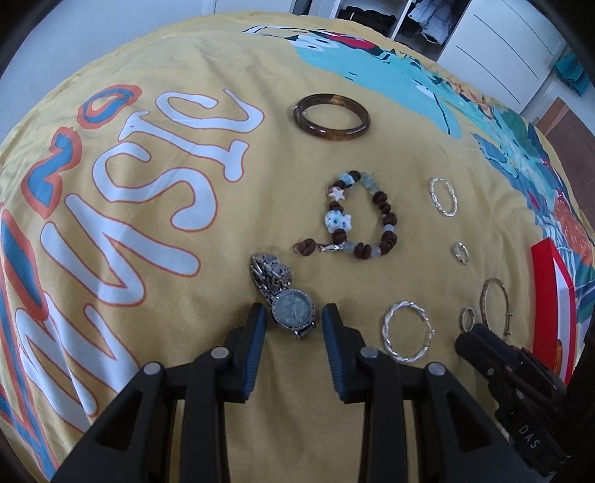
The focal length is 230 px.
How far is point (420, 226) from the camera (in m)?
0.159
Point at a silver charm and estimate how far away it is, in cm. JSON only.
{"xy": [434, 198], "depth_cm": 17.5}
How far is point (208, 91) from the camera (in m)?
0.168
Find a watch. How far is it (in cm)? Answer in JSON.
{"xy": [292, 307], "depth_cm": 11.2}
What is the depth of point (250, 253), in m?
0.120
